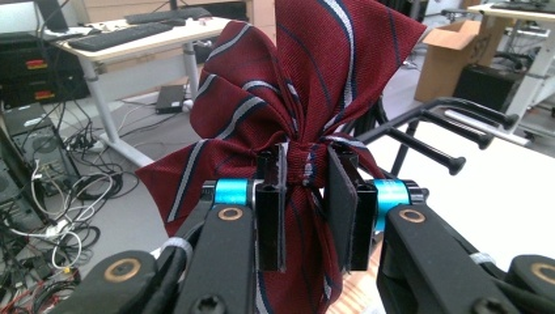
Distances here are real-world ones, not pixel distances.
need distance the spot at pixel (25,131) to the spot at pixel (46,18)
Just about 49.6 cm.
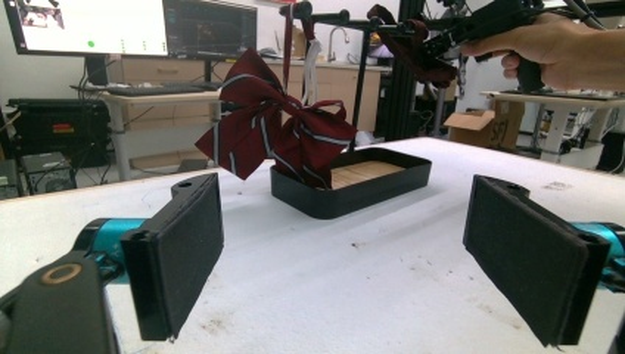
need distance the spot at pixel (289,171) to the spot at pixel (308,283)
Just about 15.0 cm.
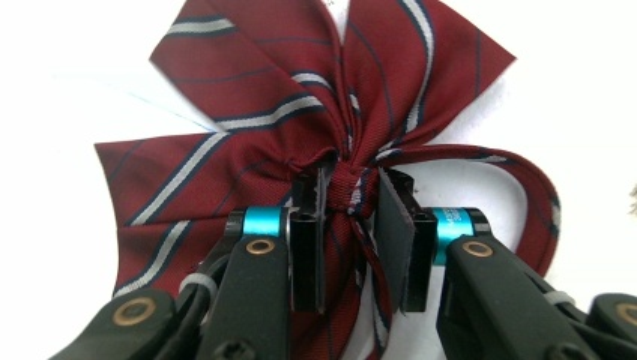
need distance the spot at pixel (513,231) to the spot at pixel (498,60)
Just about 5.3 cm.
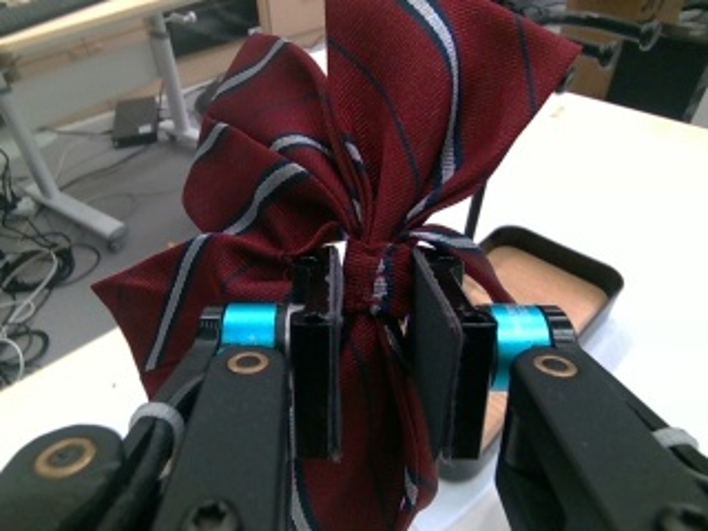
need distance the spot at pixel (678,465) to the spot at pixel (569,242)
Just about 40.4 cm.
